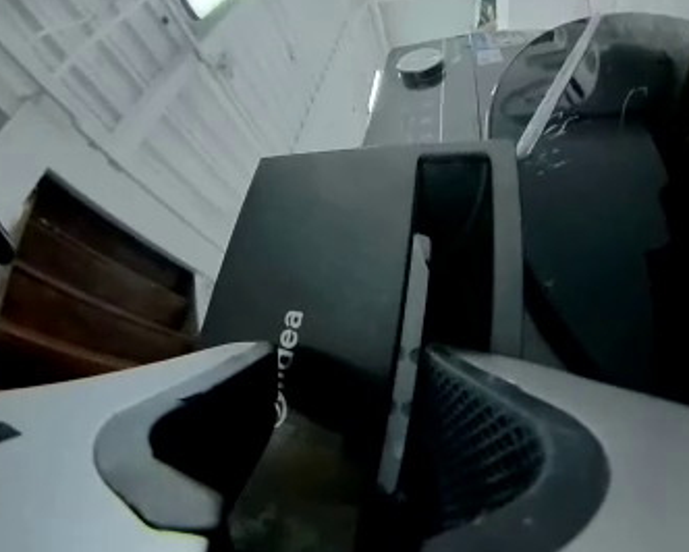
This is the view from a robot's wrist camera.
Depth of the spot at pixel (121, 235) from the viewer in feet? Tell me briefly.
About 5.6 ft from the camera.

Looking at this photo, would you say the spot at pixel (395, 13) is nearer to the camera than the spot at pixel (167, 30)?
no

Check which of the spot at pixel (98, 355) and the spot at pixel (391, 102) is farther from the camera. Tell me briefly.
The farther one is the spot at pixel (98, 355).

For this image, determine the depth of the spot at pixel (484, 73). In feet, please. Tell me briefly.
1.1 ft.

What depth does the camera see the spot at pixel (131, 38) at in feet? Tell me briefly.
It's roughly 4.6 ft from the lens.

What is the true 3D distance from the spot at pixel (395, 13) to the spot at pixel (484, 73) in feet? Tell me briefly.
I get 21.6 ft.

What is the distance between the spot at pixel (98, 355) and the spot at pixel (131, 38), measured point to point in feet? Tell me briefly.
approx 6.3 ft

